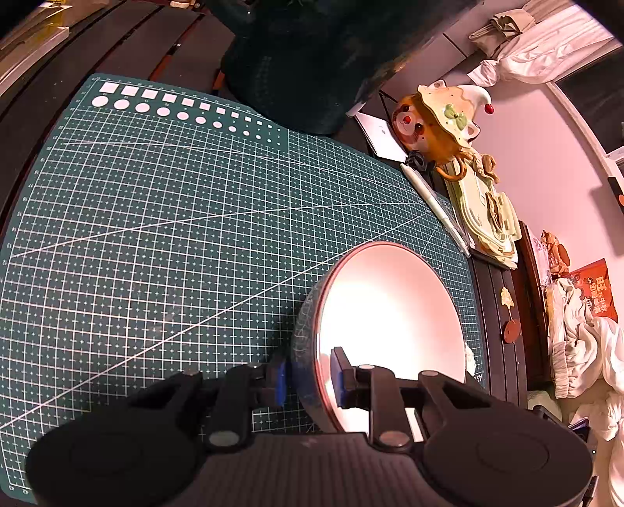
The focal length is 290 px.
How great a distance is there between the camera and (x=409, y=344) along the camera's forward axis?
219mm

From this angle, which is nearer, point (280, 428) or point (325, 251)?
point (280, 428)

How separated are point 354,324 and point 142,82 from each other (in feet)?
1.06

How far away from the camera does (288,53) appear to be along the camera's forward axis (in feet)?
0.65

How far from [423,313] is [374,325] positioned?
4.5cm

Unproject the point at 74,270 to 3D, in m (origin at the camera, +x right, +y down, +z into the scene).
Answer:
(-0.163, -0.010, 0.149)

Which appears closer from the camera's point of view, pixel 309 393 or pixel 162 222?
pixel 309 393

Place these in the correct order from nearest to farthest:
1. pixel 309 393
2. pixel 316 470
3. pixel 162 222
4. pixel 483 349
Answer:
1. pixel 316 470
2. pixel 309 393
3. pixel 162 222
4. pixel 483 349

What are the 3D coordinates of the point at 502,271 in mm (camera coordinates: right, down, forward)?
(445, -31, 576)

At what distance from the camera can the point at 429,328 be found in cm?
22.0

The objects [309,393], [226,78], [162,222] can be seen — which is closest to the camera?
[309,393]

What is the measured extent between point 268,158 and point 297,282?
0.13 metres

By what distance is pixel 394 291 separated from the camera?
0.22 meters

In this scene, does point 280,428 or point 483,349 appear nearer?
point 280,428

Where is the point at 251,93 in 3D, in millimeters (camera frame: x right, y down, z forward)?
(-67, -211, 264)

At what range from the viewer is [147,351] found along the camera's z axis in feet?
0.55

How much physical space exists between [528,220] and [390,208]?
1205 millimetres

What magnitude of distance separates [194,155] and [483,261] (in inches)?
21.44

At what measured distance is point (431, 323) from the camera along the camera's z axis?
0.724 ft

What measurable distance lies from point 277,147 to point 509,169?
140.4 cm

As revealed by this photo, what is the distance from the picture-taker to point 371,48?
0.17 metres

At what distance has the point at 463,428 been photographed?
0.198 ft

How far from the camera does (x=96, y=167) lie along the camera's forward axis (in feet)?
0.56
